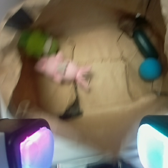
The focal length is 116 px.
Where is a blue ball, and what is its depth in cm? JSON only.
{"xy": [150, 68], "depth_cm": 21.1}
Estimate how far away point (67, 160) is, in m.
0.230
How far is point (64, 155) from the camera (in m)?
0.230
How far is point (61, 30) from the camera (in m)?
0.238
